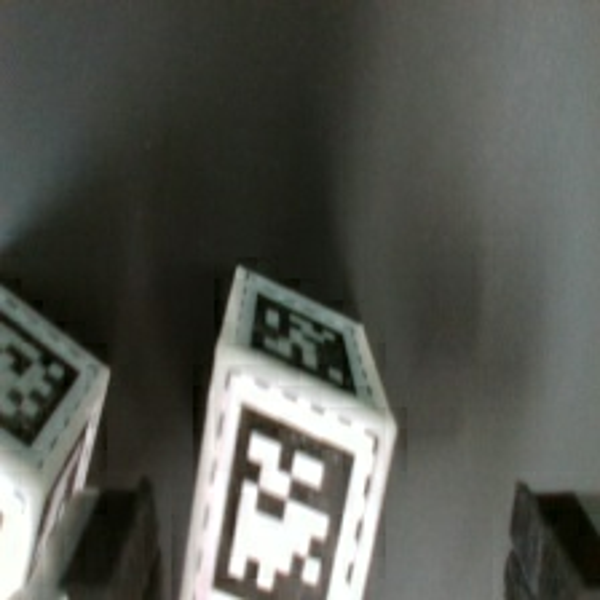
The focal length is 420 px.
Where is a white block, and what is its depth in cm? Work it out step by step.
Location: (298, 440)
Endpoints: (203, 432), (389, 459)
Size in the image = sqrt((389 - 203)^2 + (459 - 432)^2) = 188 px
True size ≈ 3.1 cm
Distance from the camera = focal length * true size / size in the image = 420 * 3.1 / 188 = 6.9 cm
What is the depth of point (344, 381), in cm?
7.6
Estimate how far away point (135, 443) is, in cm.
10.0
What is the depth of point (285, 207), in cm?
9.4
